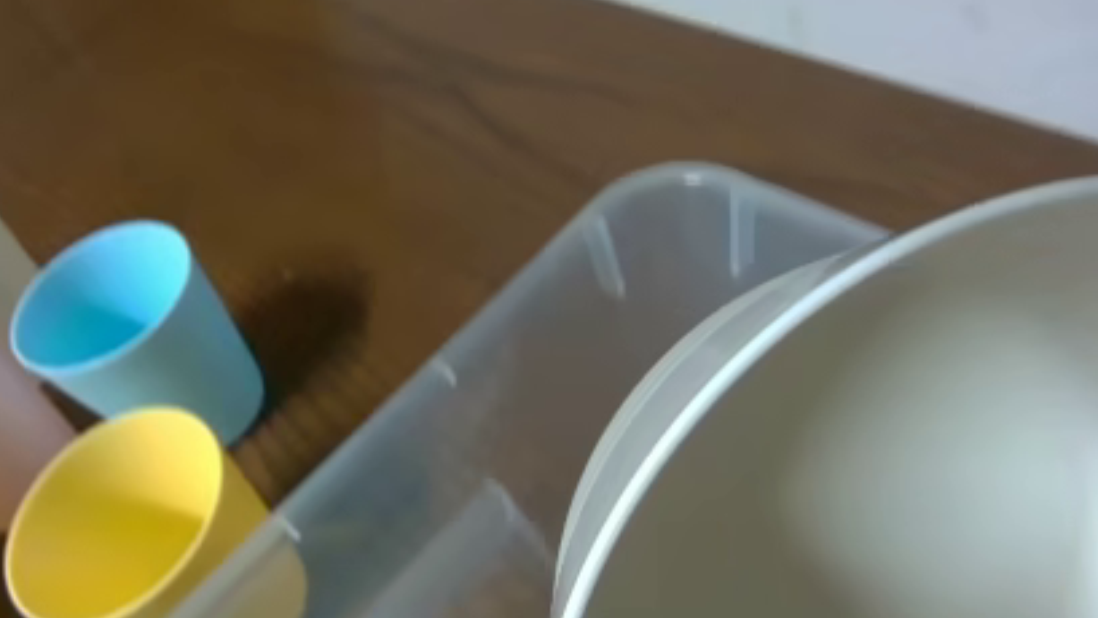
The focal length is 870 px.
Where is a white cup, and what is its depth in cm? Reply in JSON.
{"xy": [983, 589], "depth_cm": 13.7}
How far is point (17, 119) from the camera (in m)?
0.654
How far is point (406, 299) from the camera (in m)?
0.431
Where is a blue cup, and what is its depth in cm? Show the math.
Pixel: (183, 364)
Edge pixels: (69, 392), (219, 303)
Size in pixels = sqrt((219 - 69)^2 + (392 - 303)^2) = 174 px
Actual size ≈ 6.5 cm
Depth = focal length * actual size / size in pixels = 870 * 6.5 / 174 = 32.5 cm
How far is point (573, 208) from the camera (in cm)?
44.0
